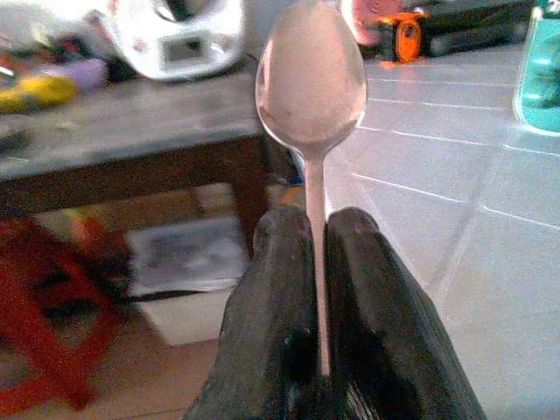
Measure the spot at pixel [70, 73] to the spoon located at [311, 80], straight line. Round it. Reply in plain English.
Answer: About 38 inches, straight-line.
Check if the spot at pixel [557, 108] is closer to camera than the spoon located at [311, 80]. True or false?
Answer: false
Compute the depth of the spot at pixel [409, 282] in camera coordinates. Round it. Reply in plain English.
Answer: That's 3 inches.
